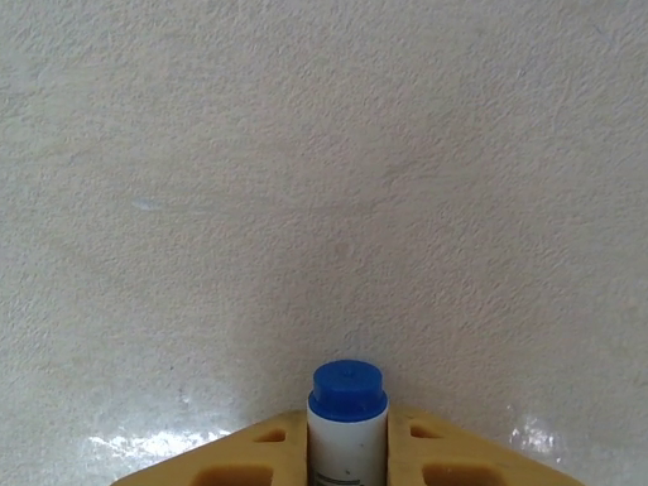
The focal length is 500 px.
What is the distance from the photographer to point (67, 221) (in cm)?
9.0

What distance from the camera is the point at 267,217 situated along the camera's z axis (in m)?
0.09

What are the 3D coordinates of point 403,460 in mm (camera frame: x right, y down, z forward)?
(12, 32, 70)

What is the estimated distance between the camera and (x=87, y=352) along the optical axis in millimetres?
95

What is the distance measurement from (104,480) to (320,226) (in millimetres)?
68

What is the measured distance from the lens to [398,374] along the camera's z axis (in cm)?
8.8

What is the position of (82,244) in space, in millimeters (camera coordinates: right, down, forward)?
(-43, 0, 91)

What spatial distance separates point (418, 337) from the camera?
3.41 inches

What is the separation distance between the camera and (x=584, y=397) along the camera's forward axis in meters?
0.09

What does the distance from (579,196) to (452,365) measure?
0.118 ft

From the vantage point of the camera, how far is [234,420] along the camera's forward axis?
0.308 feet

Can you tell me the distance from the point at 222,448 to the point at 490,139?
64mm

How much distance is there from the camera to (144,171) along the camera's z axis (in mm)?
87

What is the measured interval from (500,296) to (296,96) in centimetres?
4.8

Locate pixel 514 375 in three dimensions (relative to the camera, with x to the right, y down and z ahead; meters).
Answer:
(0.034, 0.024, 0.086)

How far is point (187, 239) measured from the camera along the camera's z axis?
0.09 meters
